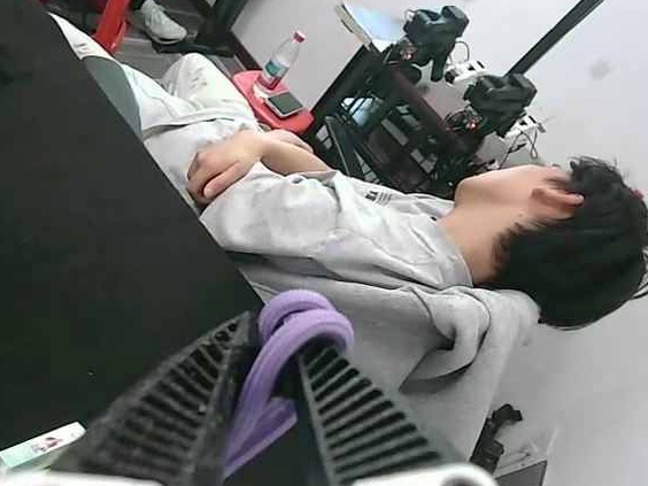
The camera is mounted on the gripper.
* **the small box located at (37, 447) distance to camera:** 36 cm.
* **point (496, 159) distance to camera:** 142 cm.
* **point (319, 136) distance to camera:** 165 cm.
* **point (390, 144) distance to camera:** 156 cm.
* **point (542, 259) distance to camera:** 72 cm.
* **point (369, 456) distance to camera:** 9 cm.
